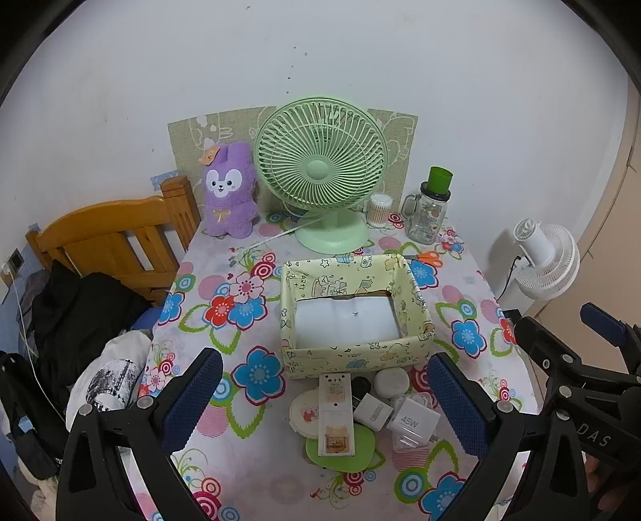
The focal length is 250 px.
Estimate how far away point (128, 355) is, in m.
0.472
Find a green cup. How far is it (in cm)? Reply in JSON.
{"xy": [439, 180], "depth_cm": 44.7}
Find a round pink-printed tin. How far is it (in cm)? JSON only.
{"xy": [304, 414], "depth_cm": 29.8}
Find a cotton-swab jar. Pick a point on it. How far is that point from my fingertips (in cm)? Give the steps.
Where the fingertips would meet: pixel (322, 343), depth: about 13.1 cm
Cotton-swab jar: pixel (379, 211), depth: about 56.8 cm
Forward = object depth - fingertip depth = 56.8 - 13.1 = 43.7 cm
Right of the fingertips: about 13.9 cm
Down from the fingertips: about -20.1 cm
Distance = sqrt(forward^2 + right^2 + down^2) = sqrt(43.7^2 + 13.9^2 + (-20.1)^2) = 50.1 cm
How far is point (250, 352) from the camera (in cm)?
37.1
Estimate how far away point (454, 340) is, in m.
0.391
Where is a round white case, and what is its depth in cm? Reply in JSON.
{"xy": [392, 380], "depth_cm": 32.9}
